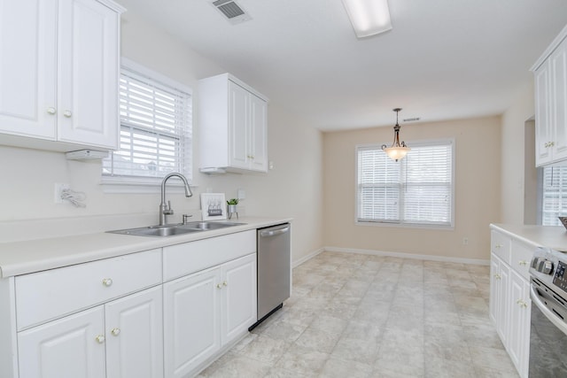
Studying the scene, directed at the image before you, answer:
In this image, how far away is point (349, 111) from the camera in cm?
444

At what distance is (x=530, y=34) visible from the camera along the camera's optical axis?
7.47 ft

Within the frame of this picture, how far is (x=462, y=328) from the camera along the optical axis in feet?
8.13

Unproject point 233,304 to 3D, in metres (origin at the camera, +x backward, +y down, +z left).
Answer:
(-2.11, 0.83, 0.36)

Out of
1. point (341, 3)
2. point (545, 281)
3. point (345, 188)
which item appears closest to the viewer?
point (545, 281)

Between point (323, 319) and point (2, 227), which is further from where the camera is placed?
point (323, 319)

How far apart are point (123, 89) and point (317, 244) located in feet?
13.9

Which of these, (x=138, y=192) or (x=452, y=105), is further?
(x=452, y=105)

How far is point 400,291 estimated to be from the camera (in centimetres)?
342

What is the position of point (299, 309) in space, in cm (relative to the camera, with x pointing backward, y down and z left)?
(-288, 118, -16)

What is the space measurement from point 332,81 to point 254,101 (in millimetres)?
983

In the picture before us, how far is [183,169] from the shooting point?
2.56m

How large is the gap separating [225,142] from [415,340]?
2.21 metres

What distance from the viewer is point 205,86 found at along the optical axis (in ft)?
8.59

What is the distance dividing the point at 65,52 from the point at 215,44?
1303mm

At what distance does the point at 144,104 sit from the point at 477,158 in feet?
16.1

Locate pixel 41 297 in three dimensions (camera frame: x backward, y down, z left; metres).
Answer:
(-1.08, 0.40, 0.89)

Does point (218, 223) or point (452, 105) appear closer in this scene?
point (218, 223)

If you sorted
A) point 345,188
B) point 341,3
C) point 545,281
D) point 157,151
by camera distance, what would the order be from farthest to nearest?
point 345,188, point 157,151, point 341,3, point 545,281

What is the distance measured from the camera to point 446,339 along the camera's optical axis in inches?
91.0

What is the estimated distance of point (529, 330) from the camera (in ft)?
5.14

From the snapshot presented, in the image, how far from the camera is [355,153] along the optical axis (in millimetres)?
5621

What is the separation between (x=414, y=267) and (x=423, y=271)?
0.20 metres
